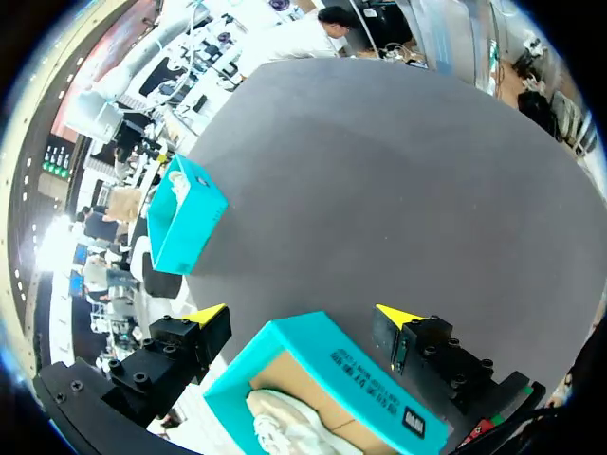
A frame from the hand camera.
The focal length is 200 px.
How far does the spot at (141,191) lie from the point of view of this shot? [centimeters] Reply in plain English.
Answer: Its depth is about 170.5 cm.
By how much does the camera's distance to the spot at (172,147) exceed its distance to the spot at (297,332)? [centimeters] Reply in plain English.
Answer: It's 167.7 cm farther away.
Which one's further back, the spot at (323,321) or the spot at (236,302)? Reply in plain English.
Answer: The spot at (236,302) is deeper.
